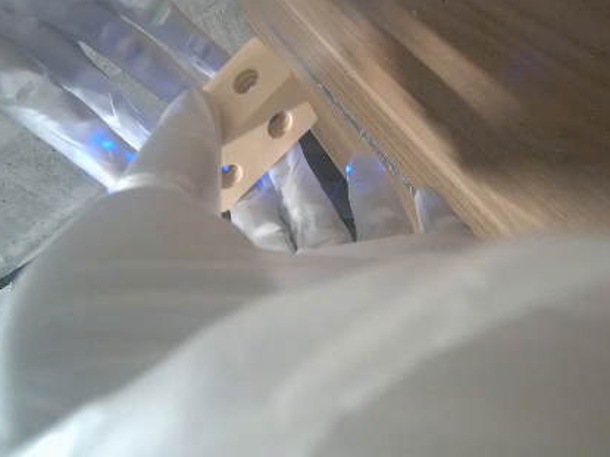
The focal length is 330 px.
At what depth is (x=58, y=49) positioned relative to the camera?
167 mm

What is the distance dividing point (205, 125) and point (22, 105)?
0.349ft

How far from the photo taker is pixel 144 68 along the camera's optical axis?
7.57 inches

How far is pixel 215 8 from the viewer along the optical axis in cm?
67.6

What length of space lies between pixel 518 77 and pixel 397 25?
3.35 inches

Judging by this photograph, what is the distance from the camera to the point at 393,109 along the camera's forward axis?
0.26m

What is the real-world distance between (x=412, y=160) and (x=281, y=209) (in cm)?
16.4

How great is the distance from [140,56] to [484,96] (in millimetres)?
184

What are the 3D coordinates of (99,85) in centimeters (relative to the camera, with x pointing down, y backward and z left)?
(-7.0, -18.0, 10.8)

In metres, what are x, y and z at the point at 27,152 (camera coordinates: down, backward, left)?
(-0.148, -0.724, 0.579)

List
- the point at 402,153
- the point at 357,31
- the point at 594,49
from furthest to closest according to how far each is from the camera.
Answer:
the point at 402,153
the point at 357,31
the point at 594,49

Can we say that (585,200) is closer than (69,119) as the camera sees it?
Yes

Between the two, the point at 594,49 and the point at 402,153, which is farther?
the point at 402,153

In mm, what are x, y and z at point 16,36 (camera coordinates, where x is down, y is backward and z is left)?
(-80, -156, 130)

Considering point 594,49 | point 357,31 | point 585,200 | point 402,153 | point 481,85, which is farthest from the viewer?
point 402,153

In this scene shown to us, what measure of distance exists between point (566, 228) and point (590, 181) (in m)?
0.03

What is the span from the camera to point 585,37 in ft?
0.31

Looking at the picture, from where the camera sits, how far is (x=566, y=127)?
118 mm

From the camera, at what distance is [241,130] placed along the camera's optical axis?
13.1 centimetres

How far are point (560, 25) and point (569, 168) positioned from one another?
53 mm

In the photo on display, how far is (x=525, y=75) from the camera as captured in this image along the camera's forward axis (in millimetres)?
123

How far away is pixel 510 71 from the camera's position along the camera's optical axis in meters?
0.13

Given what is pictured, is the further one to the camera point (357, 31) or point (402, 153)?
point (402, 153)
